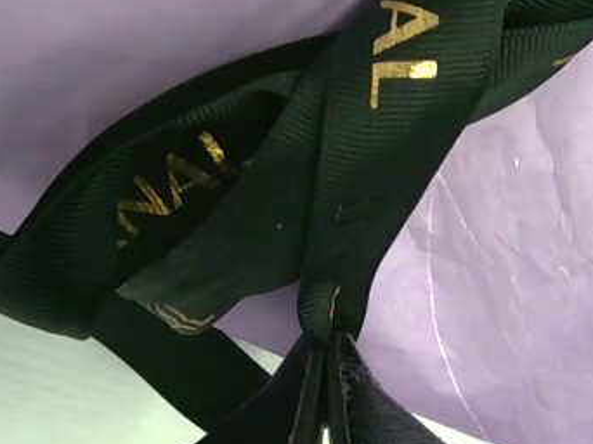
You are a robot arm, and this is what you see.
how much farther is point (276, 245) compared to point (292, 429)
by 2.4 inches
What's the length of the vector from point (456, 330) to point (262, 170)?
Approximately 3.1 inches.
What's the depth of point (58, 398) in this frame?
That's 7.6 inches.
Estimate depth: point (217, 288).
The depth is 6.3 inches.
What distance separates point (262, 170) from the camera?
The camera is 5.5 inches from point (262, 170).
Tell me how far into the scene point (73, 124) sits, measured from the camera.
Its depth is about 6.6 inches.
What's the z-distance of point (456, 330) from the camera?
About 7.3 inches.
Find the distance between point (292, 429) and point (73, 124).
roughly 4.2 inches
